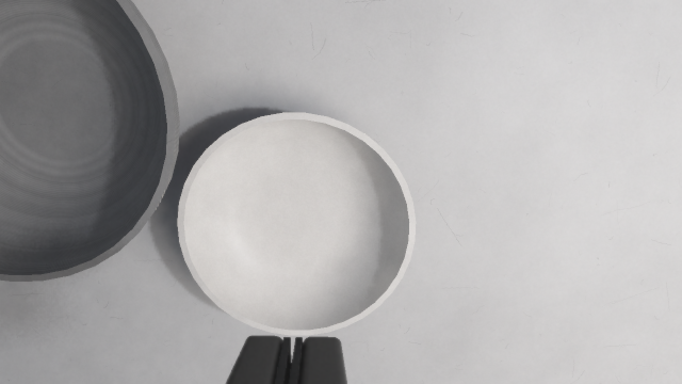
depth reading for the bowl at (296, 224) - 25 centimeters
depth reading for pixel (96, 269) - 26 centimeters
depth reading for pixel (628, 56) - 23 centimeters
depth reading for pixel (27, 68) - 22 centimeters
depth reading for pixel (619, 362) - 28 centimeters
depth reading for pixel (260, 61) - 23 centimeters
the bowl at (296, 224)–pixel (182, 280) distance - 7 centimeters
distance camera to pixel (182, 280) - 26 centimeters
